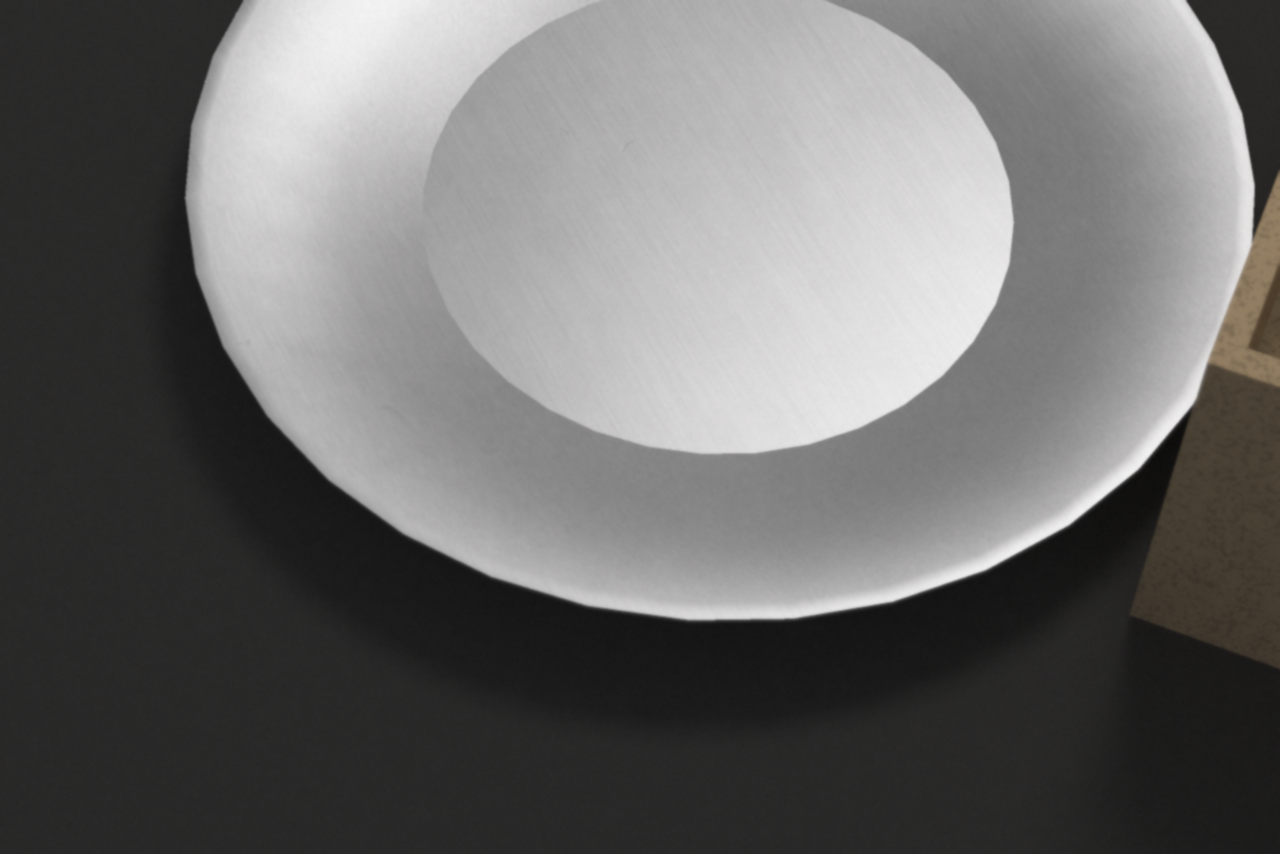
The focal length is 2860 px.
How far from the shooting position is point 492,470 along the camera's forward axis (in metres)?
0.48

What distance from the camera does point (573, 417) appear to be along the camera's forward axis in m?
0.50

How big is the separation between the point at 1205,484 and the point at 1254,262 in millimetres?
37

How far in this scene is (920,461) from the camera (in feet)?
1.59

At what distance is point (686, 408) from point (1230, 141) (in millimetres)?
110

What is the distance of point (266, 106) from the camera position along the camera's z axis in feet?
1.70

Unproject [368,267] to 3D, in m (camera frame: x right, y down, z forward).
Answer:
(-0.048, -0.028, 0.508)

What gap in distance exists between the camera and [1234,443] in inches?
16.96

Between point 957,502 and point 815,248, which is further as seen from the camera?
point 815,248

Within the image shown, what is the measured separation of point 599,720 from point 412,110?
0.421 ft

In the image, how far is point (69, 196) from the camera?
52.7 cm

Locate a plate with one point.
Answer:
[721,276]

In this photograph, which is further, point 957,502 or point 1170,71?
point 1170,71

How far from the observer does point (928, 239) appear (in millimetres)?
518

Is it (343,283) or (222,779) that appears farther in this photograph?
(343,283)

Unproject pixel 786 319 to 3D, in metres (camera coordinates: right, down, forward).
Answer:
(0.026, -0.019, 0.508)

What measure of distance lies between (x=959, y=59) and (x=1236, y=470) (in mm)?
132

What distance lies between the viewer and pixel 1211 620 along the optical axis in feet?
1.55
